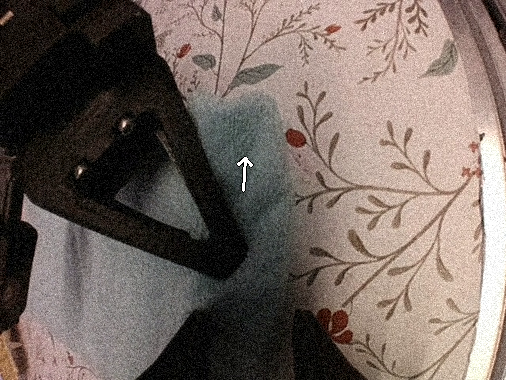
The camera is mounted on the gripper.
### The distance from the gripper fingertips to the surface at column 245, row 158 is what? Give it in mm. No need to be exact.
~66 millimetres

